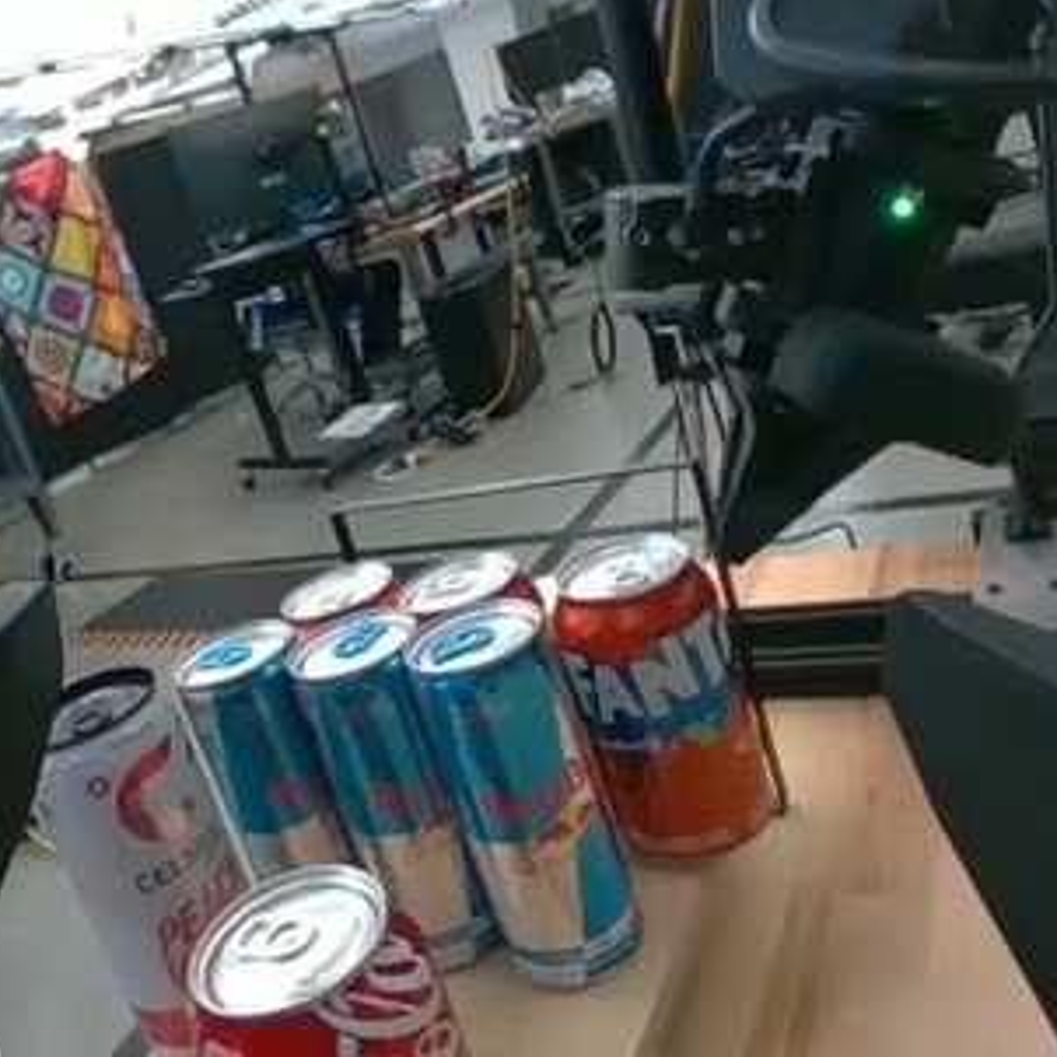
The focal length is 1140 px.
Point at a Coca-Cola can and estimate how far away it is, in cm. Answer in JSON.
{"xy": [313, 981], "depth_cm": 27.4}
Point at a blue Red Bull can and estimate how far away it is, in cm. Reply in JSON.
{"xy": [491, 701], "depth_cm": 38.4}
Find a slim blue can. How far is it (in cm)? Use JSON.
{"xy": [236, 684], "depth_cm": 44.1}
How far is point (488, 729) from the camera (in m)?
0.386
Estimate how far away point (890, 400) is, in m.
0.310
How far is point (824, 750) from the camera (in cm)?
56.6
